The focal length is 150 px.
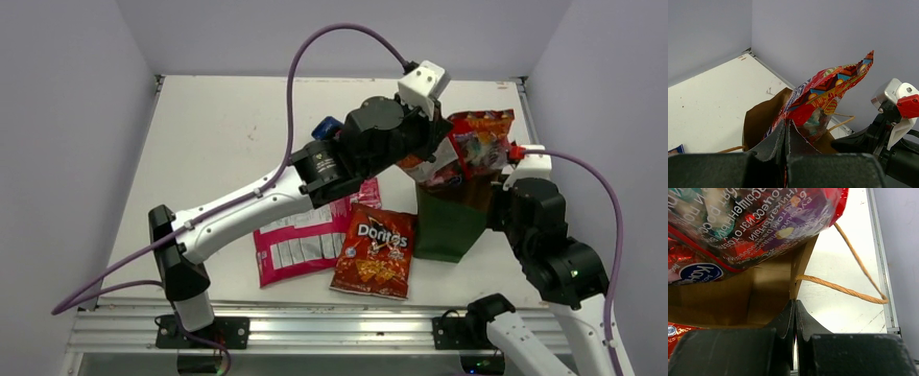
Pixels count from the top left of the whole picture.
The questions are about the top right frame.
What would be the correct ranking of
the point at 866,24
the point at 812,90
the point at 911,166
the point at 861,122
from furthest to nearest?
the point at 861,122, the point at 866,24, the point at 911,166, the point at 812,90

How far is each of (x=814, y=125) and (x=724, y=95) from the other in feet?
1.744

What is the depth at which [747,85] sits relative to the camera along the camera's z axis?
657mm

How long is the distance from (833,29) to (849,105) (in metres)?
0.300

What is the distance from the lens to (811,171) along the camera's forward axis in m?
0.031

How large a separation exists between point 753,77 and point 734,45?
0.610 ft

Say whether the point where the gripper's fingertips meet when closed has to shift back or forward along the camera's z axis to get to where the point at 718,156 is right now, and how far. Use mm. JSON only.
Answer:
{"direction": "back", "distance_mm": 115}

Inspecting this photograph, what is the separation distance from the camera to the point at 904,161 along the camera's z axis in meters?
0.188

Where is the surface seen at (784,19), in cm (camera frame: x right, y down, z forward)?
(-4.3, -29.9, 59.5)

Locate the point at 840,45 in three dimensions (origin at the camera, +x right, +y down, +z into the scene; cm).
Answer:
(15.1, -16.9, 51.8)

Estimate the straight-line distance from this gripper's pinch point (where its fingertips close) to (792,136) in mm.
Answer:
52

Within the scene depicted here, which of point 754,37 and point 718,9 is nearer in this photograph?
point 718,9

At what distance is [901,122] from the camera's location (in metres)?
0.170

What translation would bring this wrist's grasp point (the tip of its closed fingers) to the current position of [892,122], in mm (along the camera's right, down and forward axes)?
(120, 7, 27)

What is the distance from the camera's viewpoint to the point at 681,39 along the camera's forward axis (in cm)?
52.4

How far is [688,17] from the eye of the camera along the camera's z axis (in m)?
0.498

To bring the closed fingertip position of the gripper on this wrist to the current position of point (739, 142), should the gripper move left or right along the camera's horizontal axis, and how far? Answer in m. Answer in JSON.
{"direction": "left", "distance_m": 0.179}

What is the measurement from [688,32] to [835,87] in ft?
1.977

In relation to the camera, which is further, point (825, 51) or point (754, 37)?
point (754, 37)

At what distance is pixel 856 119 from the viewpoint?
639mm

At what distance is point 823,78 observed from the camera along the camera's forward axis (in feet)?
0.450

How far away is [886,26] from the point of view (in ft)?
1.326

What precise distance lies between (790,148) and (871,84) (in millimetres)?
520

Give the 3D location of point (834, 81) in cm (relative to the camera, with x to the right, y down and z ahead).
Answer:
(3.4, -1.2, 13.4)

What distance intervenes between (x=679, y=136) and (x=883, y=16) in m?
0.690

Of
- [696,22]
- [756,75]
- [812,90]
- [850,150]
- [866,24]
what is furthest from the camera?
[756,75]

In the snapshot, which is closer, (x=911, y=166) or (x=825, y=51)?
(x=911, y=166)
